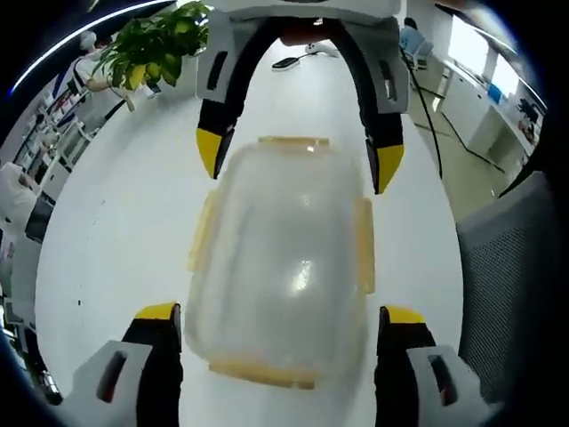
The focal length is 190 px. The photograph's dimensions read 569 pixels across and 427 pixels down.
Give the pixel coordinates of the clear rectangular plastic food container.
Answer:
(283, 267)

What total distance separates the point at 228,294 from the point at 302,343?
0.285 feet

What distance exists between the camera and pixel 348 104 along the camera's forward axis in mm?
301

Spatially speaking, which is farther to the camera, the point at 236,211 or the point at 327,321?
the point at 236,211

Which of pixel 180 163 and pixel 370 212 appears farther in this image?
pixel 180 163

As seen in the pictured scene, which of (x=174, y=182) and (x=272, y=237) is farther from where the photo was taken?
(x=174, y=182)

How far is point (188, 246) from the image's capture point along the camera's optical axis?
0.20 meters

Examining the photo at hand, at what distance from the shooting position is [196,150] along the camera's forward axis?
27.3 cm

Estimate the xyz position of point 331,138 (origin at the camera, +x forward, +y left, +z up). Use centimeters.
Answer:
(25.6, -7.3, 12.1)

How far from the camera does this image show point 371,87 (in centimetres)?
7.4

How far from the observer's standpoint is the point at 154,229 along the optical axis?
0.701ft

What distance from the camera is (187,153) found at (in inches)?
10.79

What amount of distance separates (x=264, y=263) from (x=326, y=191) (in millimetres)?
108

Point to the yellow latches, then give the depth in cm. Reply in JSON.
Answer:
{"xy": [364, 245], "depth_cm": 18.2}

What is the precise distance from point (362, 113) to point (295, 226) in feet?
0.44

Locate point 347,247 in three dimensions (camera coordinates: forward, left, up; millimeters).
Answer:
(183, -66, -29)

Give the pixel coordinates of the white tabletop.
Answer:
(116, 231)

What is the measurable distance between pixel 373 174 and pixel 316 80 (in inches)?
15.51

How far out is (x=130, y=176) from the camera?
0.28m

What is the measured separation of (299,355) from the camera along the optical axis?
0.460 feet
